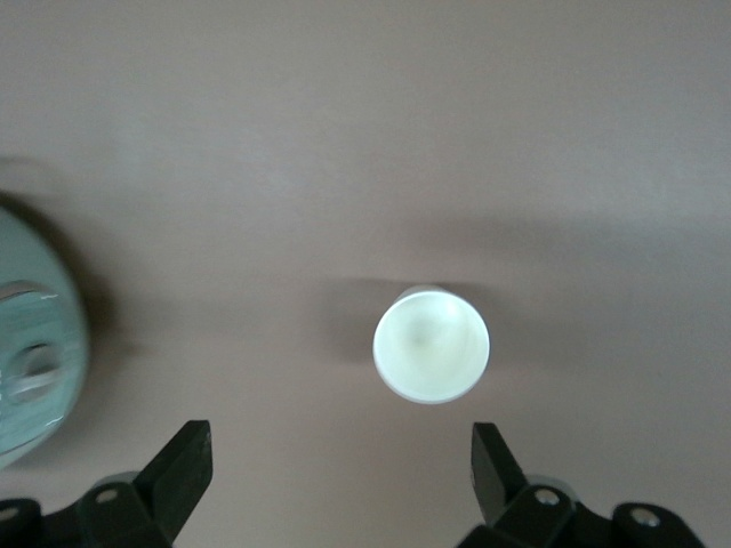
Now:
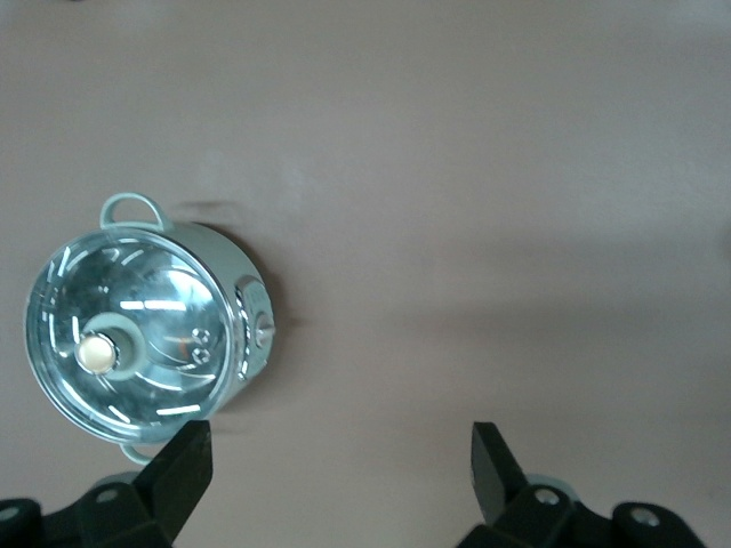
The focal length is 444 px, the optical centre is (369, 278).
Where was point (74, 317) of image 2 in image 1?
out of view
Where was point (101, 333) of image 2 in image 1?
out of view
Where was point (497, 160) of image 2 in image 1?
[447, 128]
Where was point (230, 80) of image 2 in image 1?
out of view
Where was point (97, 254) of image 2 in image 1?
out of view
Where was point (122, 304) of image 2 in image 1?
out of view
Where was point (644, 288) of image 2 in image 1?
[646, 341]
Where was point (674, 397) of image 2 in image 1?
[670, 497]
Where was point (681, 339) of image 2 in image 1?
[689, 418]
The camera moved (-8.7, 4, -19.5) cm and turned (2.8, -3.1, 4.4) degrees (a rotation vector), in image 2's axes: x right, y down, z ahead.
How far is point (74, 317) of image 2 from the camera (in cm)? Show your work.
In image 1: out of view, so can't triangulate
Depth by eye ≈ 50.0 cm
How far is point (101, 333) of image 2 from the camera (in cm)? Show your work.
In image 1: out of view, so can't triangulate
Depth by eye ≈ 42.2 cm
